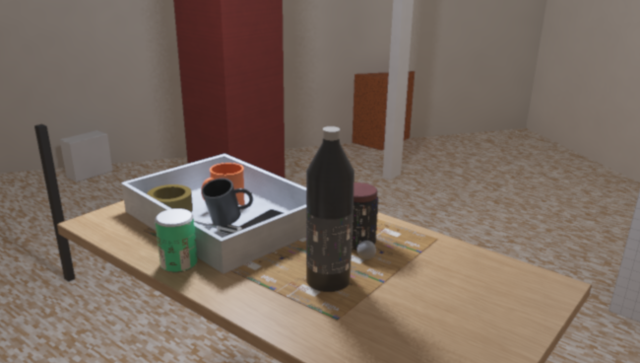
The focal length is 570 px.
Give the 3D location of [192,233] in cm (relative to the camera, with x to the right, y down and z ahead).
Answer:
(-25.4, 10.3, 114.7)

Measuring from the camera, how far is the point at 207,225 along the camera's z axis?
4.225 feet

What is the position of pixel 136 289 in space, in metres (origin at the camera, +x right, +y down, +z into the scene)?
(-0.801, 0.471, 2.513)

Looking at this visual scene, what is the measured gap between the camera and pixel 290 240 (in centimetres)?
126.4

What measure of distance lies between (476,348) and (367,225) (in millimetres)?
368

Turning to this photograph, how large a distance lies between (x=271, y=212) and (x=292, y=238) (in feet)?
0.467

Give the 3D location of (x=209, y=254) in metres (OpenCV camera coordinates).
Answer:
(-0.225, 0.147, 1.168)

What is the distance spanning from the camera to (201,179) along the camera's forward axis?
1534mm

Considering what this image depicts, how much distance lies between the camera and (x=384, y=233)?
1.317 metres

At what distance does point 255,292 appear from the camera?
109.2 centimetres

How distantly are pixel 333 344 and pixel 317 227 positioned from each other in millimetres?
213

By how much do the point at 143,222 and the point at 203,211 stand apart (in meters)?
0.142

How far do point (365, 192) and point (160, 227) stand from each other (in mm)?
421

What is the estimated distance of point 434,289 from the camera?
1105 mm

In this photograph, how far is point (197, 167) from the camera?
151.5 cm

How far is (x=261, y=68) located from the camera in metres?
2.606

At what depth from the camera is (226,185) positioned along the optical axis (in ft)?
4.201
